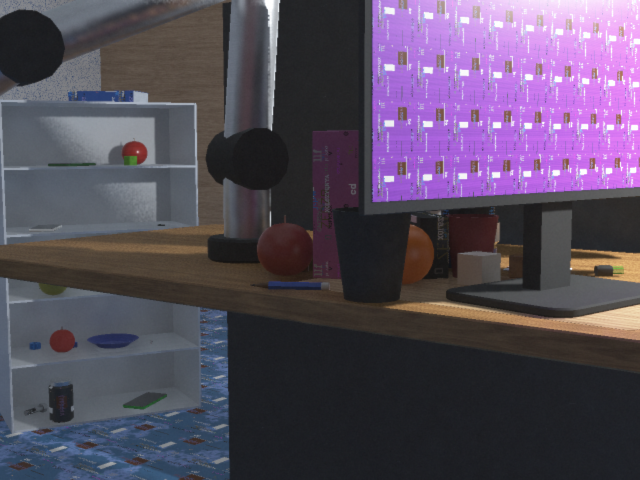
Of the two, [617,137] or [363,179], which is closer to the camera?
[363,179]

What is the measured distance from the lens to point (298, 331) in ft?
6.431

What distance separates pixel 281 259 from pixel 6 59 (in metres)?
0.429

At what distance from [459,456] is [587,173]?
2.780 feet

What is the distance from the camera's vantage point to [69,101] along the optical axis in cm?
259.4

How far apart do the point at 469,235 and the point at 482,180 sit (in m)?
0.245

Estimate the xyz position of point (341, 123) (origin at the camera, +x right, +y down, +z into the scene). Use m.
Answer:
(0.043, -0.234, 1.844)

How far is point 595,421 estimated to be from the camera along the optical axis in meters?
1.561

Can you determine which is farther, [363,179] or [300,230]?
[300,230]

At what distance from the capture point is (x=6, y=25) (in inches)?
45.50

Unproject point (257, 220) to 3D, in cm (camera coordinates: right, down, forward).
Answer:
(-9.3, -2.9, 136.5)

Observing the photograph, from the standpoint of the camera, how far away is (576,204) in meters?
1.550

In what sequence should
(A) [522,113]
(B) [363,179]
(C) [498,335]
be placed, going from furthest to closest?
(A) [522,113], (C) [498,335], (B) [363,179]

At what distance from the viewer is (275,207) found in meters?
1.972

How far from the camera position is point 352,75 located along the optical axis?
1817 millimetres

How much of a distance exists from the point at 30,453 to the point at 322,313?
167.4 centimetres

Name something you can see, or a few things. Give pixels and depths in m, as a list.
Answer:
- block (478,267): 1.113 m

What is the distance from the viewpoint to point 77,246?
1.585m
